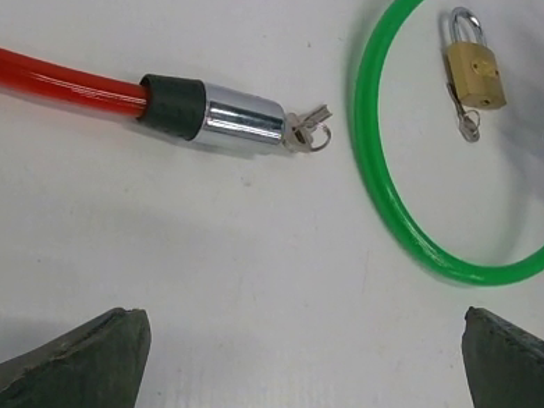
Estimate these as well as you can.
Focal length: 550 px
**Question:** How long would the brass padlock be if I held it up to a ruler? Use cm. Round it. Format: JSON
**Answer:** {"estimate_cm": 8}

